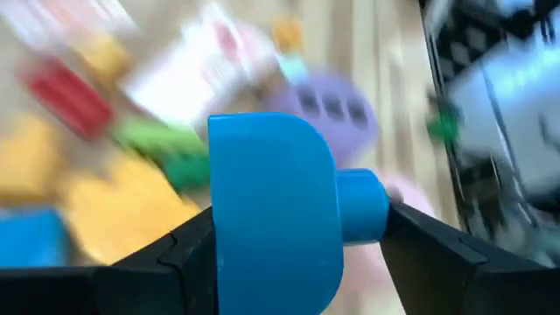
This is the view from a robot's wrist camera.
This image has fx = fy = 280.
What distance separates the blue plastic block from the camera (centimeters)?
Maybe 8.0 centimeters.

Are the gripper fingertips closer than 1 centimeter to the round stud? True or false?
false

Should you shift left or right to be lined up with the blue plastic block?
Left!

